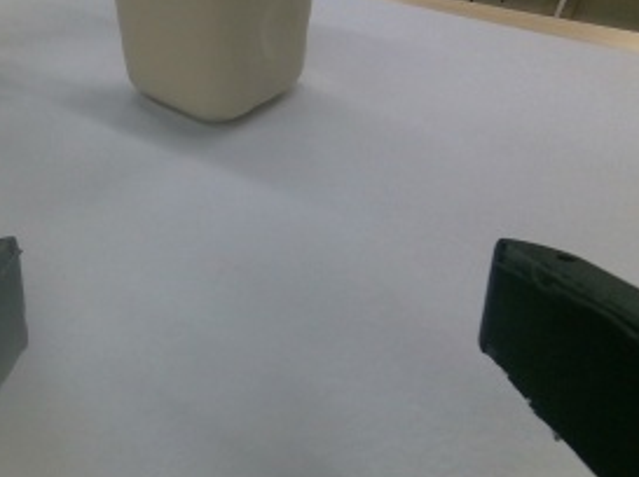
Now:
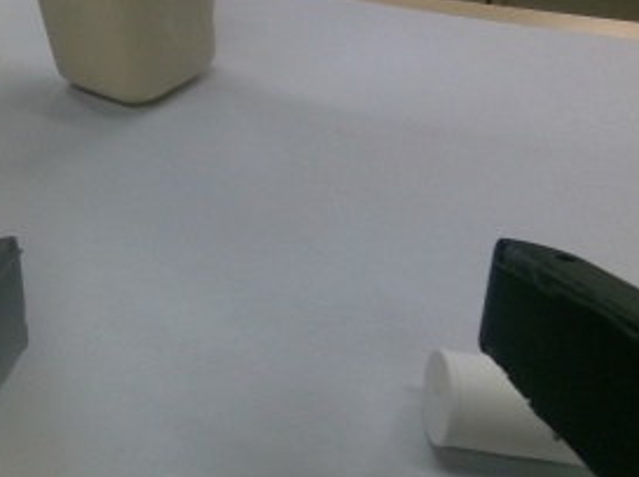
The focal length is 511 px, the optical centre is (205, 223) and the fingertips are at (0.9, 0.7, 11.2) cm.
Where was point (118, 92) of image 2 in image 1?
[196, 108]
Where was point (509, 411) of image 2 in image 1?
out of view
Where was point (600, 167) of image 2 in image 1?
out of view
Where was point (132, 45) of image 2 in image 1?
[220, 59]
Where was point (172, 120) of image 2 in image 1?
[252, 140]
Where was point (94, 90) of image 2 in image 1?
[170, 103]
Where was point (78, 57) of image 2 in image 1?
[153, 65]
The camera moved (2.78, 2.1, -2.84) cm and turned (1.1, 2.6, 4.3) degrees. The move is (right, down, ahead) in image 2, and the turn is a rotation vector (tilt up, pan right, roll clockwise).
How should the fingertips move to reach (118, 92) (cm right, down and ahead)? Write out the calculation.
In image 1: (196, 108)
Lens distortion: small
With the camera's turn undone = (196, 108) rotated by (-1.1, -2.6, -4.3) degrees = (165, 120)
Disparity in x = 165 - 118 = 47 px
Pixels from centre = 165 - 205 = -40 px
Depth = (focal length * move right - pixels from centre * move ahead) / disparity = (511 * 2.78 - (-40) * (-2.84)) / 47 = (1420.58 - 113.6) / 47 = 1306.98 / 47 = 27.8 cm
Right of the camera = (x - centre x) * depth / focal length = (118 - 205) * 27.8 / 511 = -4.7 cm
Down from the camera = (y - centre y) * depth / focal length = (92 - 223) * 27.8 / 511 = -7.1 cm
Offset = (right, down, depth) - fingertips = (-4.7, -7.1, 27.8) - (0.9, 0.7, 11.2) = (-5.6, -7.8, 16.6) cm
Between the fingers? no
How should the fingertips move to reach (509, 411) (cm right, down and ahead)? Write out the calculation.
In image 1: out of view, so can't triangulate
Depth by eye ~ 12.3 cm
Right of the camera = (x - centre x) * depth / focal length = (509 - 205) * 12.3 / 511 = 7.3 cm
Down from the camera = (y - centre y) * depth / focal length = (411 - 223) * 12.3 / 511 = 4.5 cm
Offset = (right, down, depth) - fingertips = (7.3, 4.5, 12.3) - (0.9, 0.7, 11.2) = (6.4, 3.8, 1.1) cm
Between the fingers? no
